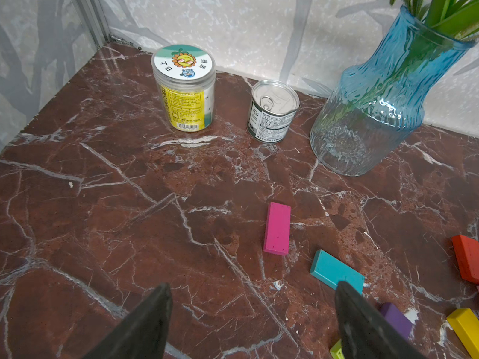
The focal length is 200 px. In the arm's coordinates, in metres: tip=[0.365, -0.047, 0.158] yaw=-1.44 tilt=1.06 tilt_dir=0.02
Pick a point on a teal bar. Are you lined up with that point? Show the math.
Teal bar: pixel (335, 273)
Where the gripper would land if lowered vertically: (225, 307)
Offset right in the picture ~ 0.128 m
Offset up in the picture ~ 0.033 m
Picture right, in the arm's axes = (cos(yaw), sin(yaw)) = (cos(-1.44), sin(-1.44)) = (0.130, -0.991)
Picture up, in the arm's axes = (-sin(yaw), cos(yaw)) = (0.991, 0.130)
Move = offset right * picture right + offset up * picture up = 0.128 * (0.130, -0.991) + 0.033 * (0.991, 0.130) = (0.049, -0.123) m
New position = tip + move = (0.365, -0.047) + (0.049, -0.123) = (0.414, -0.170) m
Length of the move = sqrt(0.049**2 + (-0.123)**2) = 0.132 m
Lined up (within 0.02 m)? 0.132 >= 0.02, so no
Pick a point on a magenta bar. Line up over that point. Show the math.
Magenta bar: pixel (277, 228)
Where the gripper would land if lowered vertically: (225, 307)
Offset right in the picture ~ 0.059 m
Offset up in the picture ~ 0.081 m
Picture right, in the arm's axes = (cos(yaw), sin(yaw)) = (cos(-1.44), sin(-1.44)) = (0.130, -0.991)
Picture up, in the arm's axes = (-sin(yaw), cos(yaw)) = (0.991, 0.130)
Move = offset right * picture right + offset up * picture up = 0.059 * (0.130, -0.991) + 0.081 * (0.991, 0.130) = (0.088, -0.048) m
New position = tip + move = (0.365, -0.047) + (0.088, -0.048) = (0.453, -0.095) m
Length of the move = sqrt(0.088**2 + (-0.048)**2) = 0.100 m
Lined up before the move (within 0.02 m)? 0.100 >= 0.02, so no
